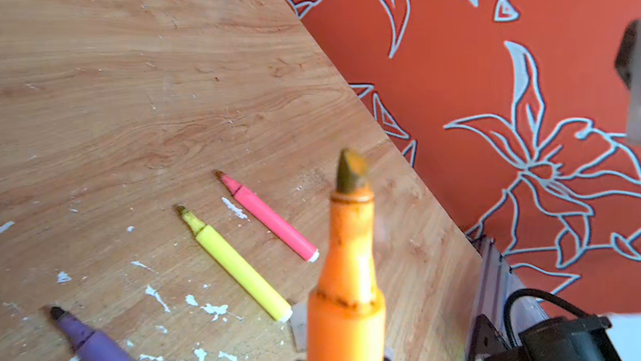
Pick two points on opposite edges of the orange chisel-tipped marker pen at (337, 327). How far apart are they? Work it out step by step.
Real size ≈ 1.4 cm
Edges: (308, 326), (384, 330)
Size in pixels = sqrt((384 - 308)^2 + (330 - 326)^2) = 76 px
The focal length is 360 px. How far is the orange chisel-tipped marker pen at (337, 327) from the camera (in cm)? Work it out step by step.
Depth = focal length * real size / size in pixels = 360 * 1.4 / 76 = 6.6 cm
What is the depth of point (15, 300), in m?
0.199
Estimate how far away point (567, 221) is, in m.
0.630
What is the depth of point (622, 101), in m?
0.544
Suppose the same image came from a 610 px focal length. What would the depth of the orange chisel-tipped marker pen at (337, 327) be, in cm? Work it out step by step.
Depth = focal length * real size / size in pixels = 610 * 1.4 / 76 = 11.2 cm
